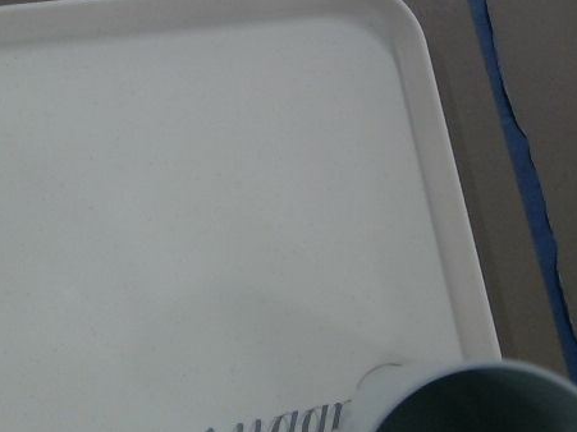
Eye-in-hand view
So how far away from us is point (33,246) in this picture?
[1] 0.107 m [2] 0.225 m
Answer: [2] 0.225 m
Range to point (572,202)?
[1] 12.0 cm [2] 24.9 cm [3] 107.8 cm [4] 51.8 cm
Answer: [2] 24.9 cm
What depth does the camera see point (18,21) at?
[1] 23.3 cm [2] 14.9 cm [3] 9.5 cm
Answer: [1] 23.3 cm
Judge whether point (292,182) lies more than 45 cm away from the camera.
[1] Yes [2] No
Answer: [2] No
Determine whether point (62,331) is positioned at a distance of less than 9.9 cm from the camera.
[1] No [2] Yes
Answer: [1] No
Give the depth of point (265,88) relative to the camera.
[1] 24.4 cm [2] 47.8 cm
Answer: [1] 24.4 cm
